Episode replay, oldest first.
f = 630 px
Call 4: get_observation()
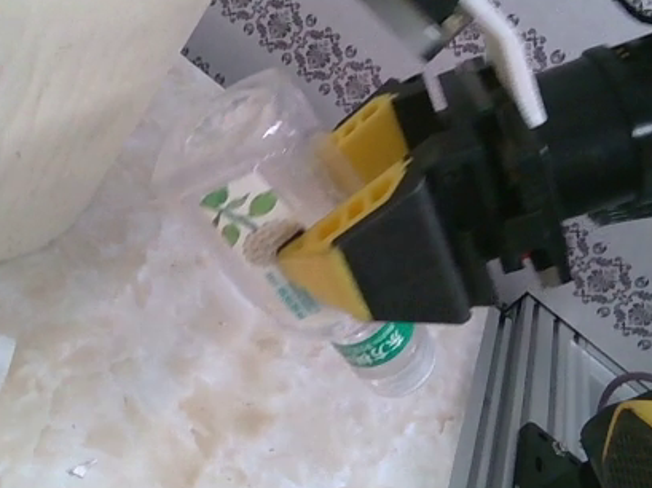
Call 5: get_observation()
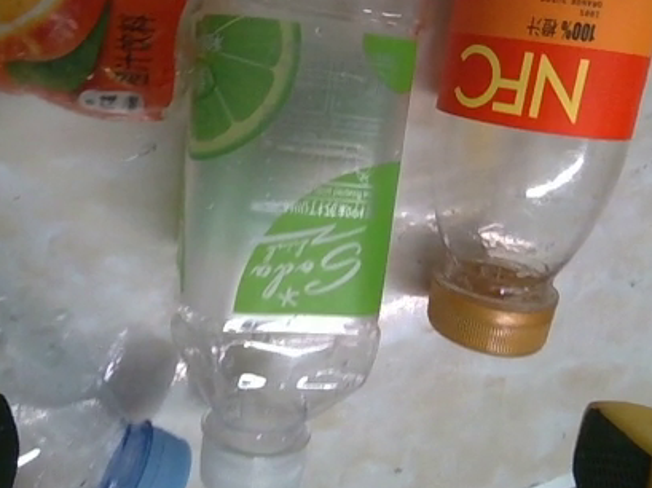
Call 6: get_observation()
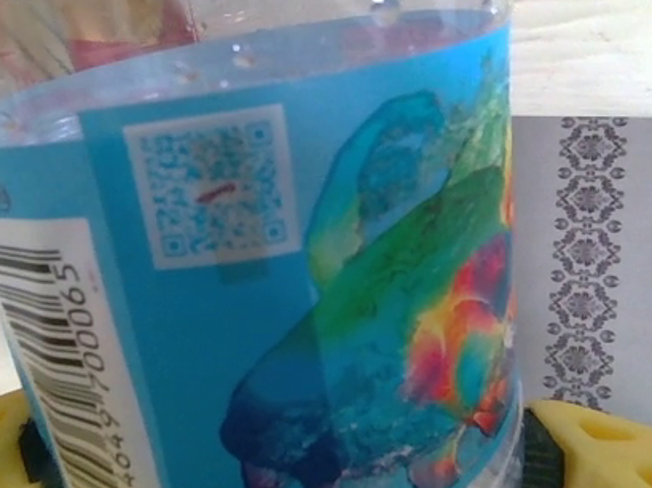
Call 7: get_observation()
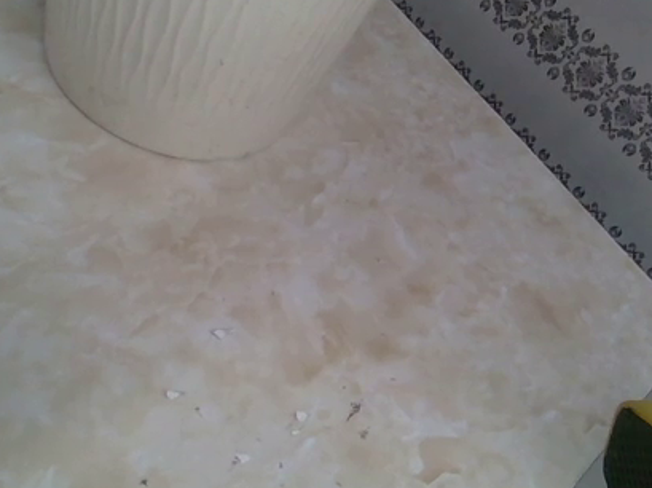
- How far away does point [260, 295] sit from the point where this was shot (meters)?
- 0.435 m.
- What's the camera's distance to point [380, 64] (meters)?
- 0.660 m.
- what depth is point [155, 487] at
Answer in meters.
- 0.338 m.
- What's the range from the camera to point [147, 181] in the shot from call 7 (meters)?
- 0.445 m.
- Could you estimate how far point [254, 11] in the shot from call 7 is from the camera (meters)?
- 0.354 m.
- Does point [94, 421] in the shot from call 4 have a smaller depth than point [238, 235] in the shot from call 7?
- Yes.
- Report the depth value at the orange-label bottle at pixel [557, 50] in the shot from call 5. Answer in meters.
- 0.162 m.
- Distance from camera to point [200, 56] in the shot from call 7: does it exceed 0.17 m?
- Yes.
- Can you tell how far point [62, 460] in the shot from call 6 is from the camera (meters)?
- 0.071 m.
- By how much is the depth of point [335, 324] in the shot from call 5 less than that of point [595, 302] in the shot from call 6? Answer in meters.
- 0.545 m.
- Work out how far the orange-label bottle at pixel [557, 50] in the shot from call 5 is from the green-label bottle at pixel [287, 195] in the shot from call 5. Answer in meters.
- 0.080 m.
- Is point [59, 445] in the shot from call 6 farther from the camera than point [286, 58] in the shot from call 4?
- No.
